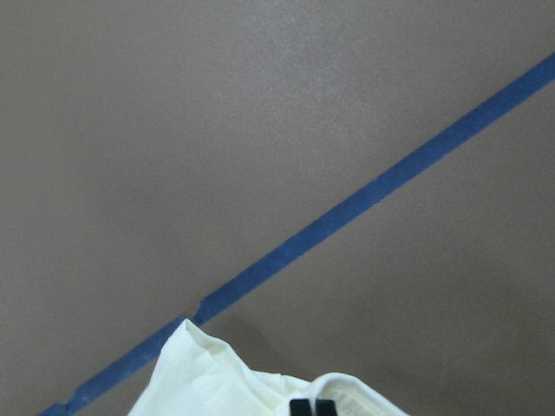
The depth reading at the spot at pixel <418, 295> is 175 mm.
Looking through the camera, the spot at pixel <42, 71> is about 248 mm away.
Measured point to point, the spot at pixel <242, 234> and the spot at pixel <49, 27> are 189 mm apart.
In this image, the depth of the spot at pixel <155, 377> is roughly 183 mm.
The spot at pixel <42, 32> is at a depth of 254 mm.
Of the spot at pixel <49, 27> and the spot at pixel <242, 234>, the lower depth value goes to the spot at pixel <242, 234>.
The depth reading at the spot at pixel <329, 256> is 187 mm.
